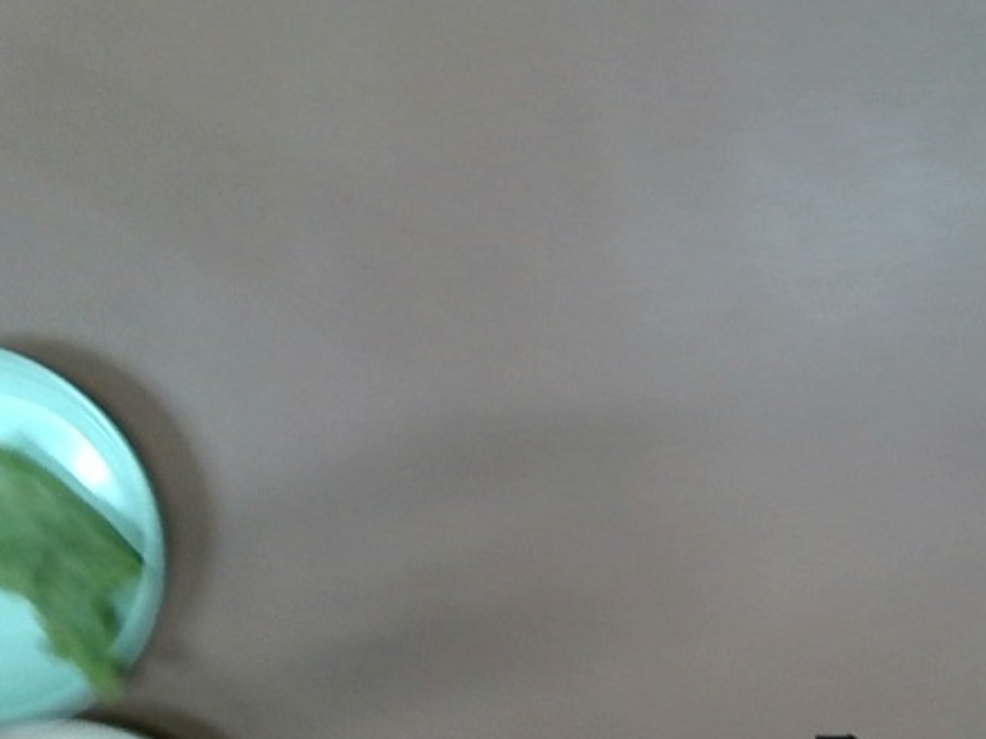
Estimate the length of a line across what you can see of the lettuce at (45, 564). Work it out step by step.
Real size ≈ 6.0 cm
Opposite edges: (16, 594), (97, 513)
Apparent size = √((97 - 16)² + (594 - 513)²) = 115 px
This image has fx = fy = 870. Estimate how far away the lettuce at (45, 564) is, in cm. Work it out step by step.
Distance = focal length · real size / apparent size = 870 · 6.0 / 115 = 45.4 cm
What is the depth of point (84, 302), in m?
0.465
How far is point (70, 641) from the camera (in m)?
0.453
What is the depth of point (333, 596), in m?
0.480
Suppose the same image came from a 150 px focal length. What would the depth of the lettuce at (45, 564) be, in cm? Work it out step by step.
Distance = focal length · real size / apparent size = 150 · 6.0 / 115 = 7.8 cm
